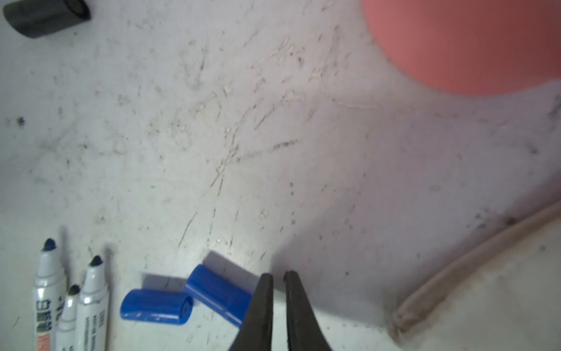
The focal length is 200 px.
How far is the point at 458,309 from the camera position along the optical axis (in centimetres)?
7.8

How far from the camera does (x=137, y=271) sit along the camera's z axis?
11.4cm

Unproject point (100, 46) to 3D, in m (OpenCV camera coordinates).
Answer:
(-0.092, -0.060, 0.102)

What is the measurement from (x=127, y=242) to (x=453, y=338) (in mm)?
164

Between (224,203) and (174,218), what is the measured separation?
0.030m

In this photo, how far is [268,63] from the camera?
0.088 m

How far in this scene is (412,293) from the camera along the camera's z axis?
0.288 ft

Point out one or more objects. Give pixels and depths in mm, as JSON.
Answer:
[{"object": "blue cap", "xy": [218, 293], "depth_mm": 98}]

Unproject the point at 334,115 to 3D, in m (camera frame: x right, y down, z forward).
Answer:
(0.025, -0.022, 0.085)

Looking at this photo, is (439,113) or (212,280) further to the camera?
(212,280)

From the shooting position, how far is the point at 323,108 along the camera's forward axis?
0.086m

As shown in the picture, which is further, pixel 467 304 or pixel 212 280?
pixel 212 280

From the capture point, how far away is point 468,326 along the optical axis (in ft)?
0.260

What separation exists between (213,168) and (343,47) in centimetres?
7.7

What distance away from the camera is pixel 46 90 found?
0.111 m

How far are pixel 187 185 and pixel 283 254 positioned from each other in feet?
0.192

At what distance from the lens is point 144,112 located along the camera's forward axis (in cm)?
10.1
